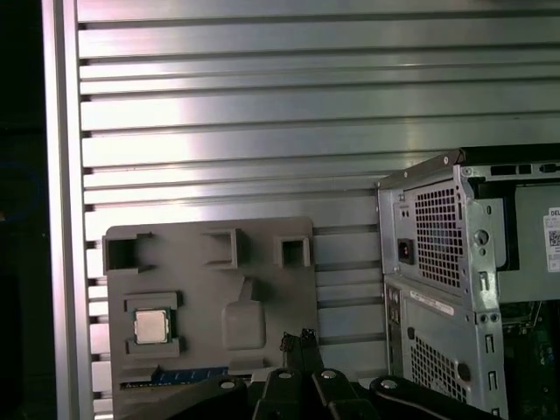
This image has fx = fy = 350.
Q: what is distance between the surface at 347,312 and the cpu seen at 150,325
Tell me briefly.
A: I'd say 0.207 m.
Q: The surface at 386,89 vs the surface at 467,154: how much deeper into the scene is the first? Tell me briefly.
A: 0.178 m more distance.
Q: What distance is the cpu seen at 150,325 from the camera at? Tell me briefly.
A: The cpu seen at 150,325 sits about 0.349 m away.
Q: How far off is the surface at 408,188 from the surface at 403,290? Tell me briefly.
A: About 0.097 m, straight-line.
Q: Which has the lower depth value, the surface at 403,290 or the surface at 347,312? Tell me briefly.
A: The surface at 403,290 is closer.
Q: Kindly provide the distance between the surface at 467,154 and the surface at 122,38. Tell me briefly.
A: Looks like 0.369 m.
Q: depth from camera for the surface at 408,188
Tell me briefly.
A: Its depth is about 0.331 m.
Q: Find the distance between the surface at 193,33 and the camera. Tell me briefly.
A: Maybe 0.381 m.
